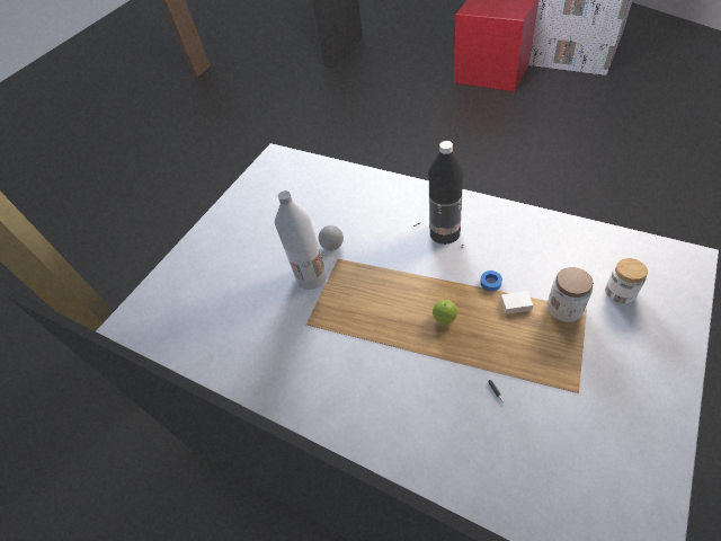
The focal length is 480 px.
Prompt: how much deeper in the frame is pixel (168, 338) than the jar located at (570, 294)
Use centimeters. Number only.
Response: 20.2

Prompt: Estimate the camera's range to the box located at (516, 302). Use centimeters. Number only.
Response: 119.0

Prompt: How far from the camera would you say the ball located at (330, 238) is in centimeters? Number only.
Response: 135.4

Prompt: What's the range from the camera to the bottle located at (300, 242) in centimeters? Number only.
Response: 118.2

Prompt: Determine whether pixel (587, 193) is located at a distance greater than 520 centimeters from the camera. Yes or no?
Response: no

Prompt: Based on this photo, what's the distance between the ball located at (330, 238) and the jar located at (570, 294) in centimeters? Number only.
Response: 63.6

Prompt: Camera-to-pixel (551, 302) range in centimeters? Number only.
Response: 115.3

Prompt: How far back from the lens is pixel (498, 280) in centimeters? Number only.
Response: 124.4

